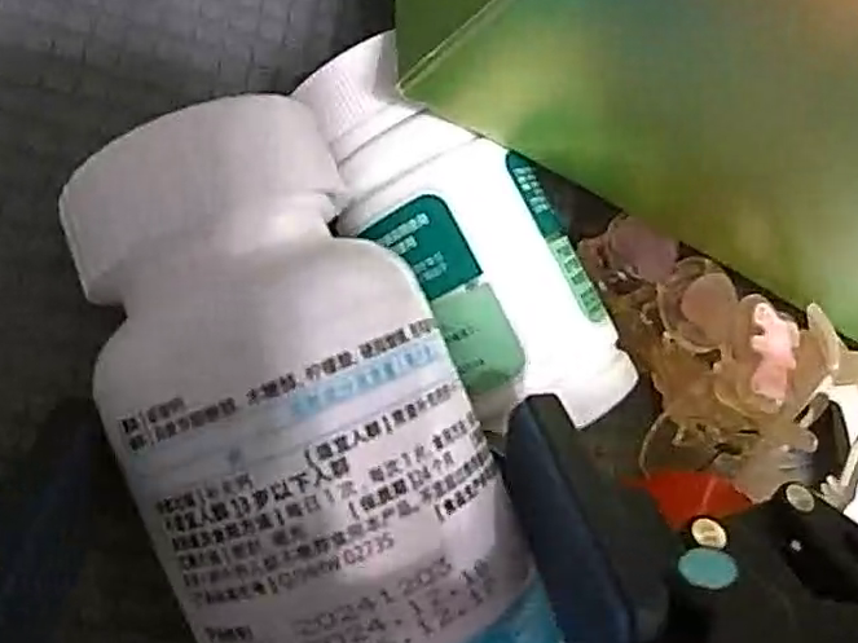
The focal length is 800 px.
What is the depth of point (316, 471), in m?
0.100
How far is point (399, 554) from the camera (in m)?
0.099
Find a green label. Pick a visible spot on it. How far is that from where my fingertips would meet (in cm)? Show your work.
Where the fingertips would meet: pixel (318, 419), depth ≈ 13.1 cm
Green label: pixel (520, 168), depth ≈ 15.3 cm
Forward = object depth - fingertip depth = 15.3 - 13.1 = 2.2 cm
Right of the fingertips ≈ 4.0 cm
Down from the fingertips ≈ -4.3 cm
Straight-line distance = sqrt(forward^2 + right^2 + down^2) = sqrt(2.2^2 + 4.0^2 + (-4.3)^2) = 6.3 cm
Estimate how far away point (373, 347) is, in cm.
10.7
